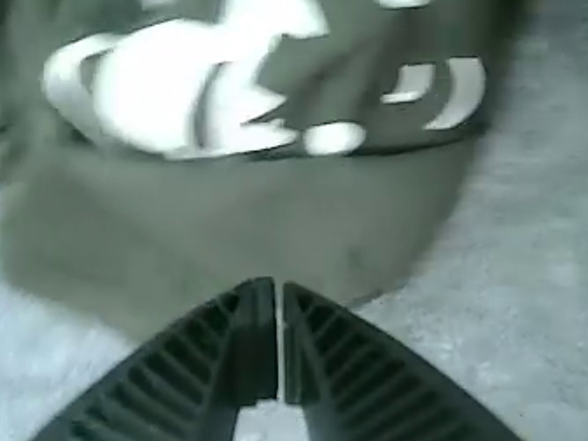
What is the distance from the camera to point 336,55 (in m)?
0.192

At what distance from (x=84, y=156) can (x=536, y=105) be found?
130mm

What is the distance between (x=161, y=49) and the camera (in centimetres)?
19.9

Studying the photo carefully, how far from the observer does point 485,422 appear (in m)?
0.098

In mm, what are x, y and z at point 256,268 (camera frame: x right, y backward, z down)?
(-10, -222, 13)

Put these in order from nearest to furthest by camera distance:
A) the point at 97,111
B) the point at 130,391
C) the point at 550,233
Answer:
the point at 130,391 → the point at 97,111 → the point at 550,233

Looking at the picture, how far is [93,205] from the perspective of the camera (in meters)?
0.238

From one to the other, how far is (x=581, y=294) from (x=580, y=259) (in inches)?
0.43

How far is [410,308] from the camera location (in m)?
0.250

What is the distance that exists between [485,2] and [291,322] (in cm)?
10.5

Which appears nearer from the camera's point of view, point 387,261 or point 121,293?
point 387,261

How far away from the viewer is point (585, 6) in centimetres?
22.2

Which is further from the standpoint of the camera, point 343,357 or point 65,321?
point 65,321

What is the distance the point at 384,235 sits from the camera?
21.7cm

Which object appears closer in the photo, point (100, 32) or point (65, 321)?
point (100, 32)

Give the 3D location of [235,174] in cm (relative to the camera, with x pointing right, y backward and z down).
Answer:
(-1.5, -20.9, -1.2)

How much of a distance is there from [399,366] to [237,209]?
10.7 cm

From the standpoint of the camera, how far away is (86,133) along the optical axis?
0.695 ft

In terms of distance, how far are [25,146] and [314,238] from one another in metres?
0.096

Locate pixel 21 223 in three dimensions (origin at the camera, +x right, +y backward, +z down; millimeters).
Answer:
(-81, -241, 1)

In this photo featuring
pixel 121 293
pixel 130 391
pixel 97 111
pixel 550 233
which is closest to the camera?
pixel 130 391

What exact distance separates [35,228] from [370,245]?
0.102 metres

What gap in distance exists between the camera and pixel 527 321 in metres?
0.243
